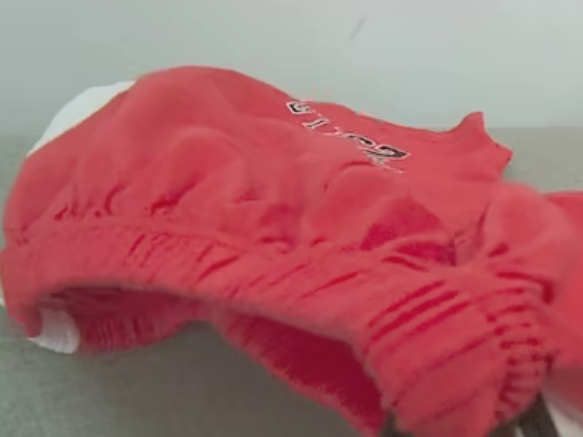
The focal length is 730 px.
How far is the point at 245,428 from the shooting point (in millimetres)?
209

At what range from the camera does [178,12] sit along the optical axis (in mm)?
486

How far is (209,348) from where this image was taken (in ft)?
0.765

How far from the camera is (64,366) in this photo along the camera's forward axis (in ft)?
0.732

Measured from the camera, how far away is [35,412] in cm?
20.9

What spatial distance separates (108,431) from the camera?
0.673ft

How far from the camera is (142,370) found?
22.3cm
